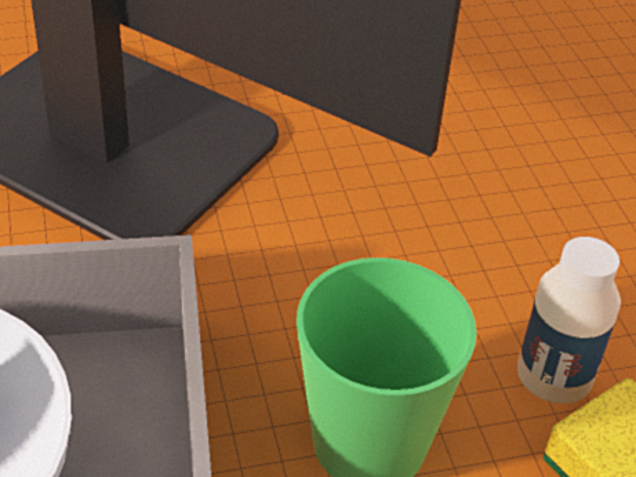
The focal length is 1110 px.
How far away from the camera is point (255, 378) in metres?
0.670

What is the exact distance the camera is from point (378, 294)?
2.008ft

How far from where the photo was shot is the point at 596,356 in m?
0.645

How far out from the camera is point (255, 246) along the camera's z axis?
0.748 metres

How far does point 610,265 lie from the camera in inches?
24.04

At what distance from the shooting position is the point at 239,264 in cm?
73.5

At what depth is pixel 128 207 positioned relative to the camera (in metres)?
0.753

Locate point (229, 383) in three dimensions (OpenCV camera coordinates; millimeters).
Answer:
(-53, 87, 665)

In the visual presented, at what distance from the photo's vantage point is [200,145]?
0.804 meters

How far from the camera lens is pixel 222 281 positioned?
72.3 centimetres
